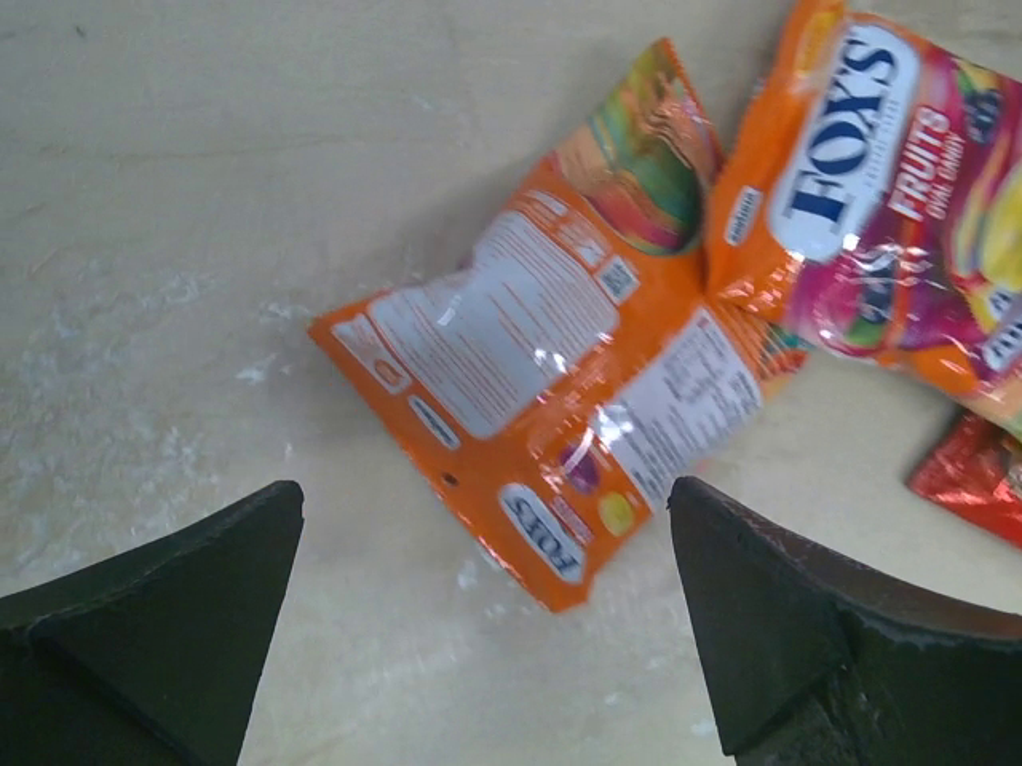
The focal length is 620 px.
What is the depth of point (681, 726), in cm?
25.4
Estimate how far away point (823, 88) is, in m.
0.222
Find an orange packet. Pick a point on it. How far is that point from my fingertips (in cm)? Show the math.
Where the fingertips would meet: pixel (484, 493), depth ~ 14.8 cm
Orange packet: pixel (559, 375), depth ~ 19.9 cm
Ahead = object depth - fingertip depth = 19.9 - 14.8 = 5.1 cm
Right of the fingertips ~ 2.1 cm
Down from the fingertips ~ -2.9 cm
Straight-line distance = sqrt(ahead**2 + right**2 + down**2) = sqrt(5.1**2 + 2.1**2 + (-2.9)**2) = 6.2 cm
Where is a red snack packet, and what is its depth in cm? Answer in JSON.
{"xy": [970, 474], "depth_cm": 25.2}
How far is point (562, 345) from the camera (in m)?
0.198
